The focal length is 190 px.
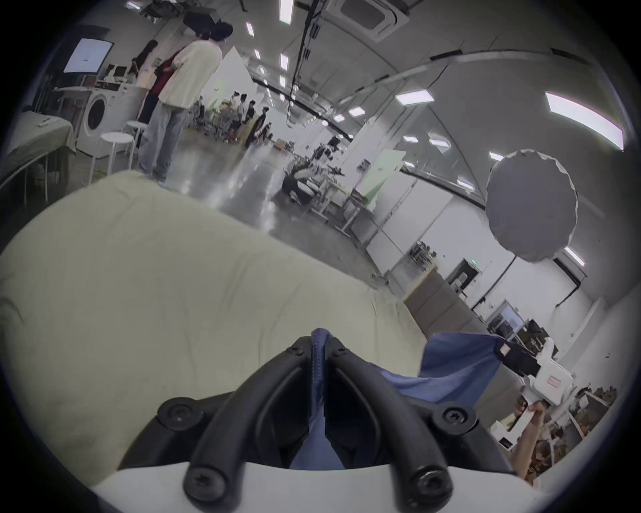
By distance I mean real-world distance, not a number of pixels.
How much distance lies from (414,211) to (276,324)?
314.0cm

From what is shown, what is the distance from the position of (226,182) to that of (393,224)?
115.53 inches

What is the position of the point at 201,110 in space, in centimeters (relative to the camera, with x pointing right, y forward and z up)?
(-356.3, 378.3, 440.7)

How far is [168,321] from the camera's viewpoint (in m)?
0.322

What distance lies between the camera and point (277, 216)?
8.601ft

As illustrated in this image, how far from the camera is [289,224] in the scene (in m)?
2.639

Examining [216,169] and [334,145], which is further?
[334,145]

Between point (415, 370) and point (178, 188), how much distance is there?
2572mm

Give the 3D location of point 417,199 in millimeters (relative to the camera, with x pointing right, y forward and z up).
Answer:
(1716, 2967, 1022)

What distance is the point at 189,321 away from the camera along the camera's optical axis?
1.190 ft

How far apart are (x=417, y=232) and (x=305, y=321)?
2.699m

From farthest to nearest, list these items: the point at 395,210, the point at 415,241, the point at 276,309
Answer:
the point at 395,210 > the point at 415,241 > the point at 276,309

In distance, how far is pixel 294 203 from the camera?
11.862 ft

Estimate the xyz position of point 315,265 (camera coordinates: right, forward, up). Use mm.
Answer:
(-27, 1004, -40)

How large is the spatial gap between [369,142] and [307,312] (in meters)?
6.303

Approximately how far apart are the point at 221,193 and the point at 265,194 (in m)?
1.058

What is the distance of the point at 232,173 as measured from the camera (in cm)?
300.8

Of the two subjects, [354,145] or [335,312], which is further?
[354,145]

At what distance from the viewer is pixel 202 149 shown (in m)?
3.205

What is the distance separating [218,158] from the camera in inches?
128.51

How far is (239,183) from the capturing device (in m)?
2.784

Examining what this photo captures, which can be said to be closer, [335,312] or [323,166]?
[335,312]

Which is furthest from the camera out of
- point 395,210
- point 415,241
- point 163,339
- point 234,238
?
point 395,210
